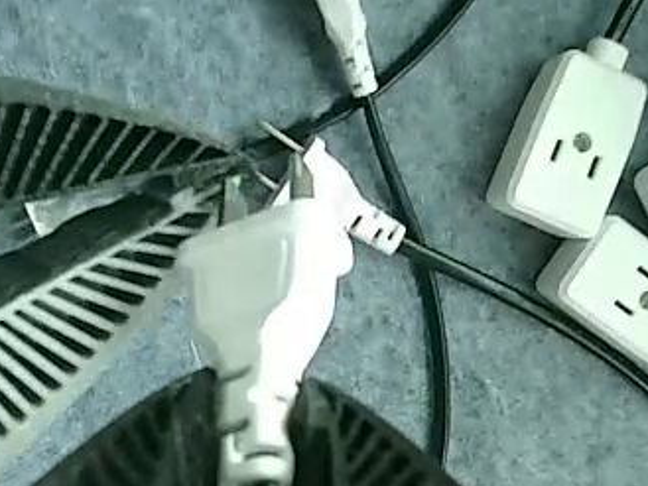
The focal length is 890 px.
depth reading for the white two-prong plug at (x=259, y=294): 11.6cm
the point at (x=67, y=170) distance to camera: 14.6cm
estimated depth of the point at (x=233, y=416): 11.2cm
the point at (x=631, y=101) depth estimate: 25.3cm
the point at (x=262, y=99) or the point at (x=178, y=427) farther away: the point at (x=262, y=99)
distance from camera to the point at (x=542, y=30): 26.6cm
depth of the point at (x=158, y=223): 15.7cm
